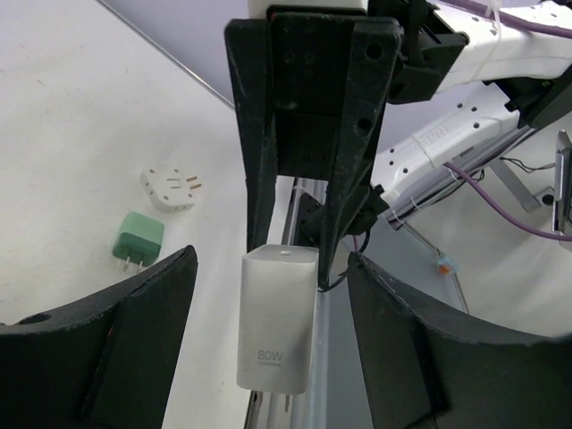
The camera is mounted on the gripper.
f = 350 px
[request] How wide does the white plug at (x=167, y=187) measure?
[reply] 59 mm
[request] From the camera, how far is the white plug at (x=167, y=187)?
[reply] 425 mm
